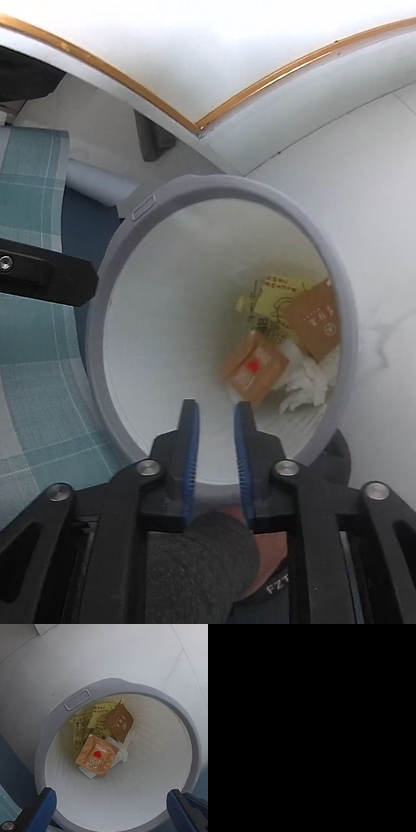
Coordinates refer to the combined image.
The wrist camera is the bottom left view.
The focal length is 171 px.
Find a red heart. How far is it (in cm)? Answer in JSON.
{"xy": [97, 755], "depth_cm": 31.8}
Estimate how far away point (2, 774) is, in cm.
18.6
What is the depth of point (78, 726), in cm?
30.8
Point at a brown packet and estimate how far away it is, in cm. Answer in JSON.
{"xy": [120, 725], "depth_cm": 33.5}
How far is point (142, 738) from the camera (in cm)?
33.5
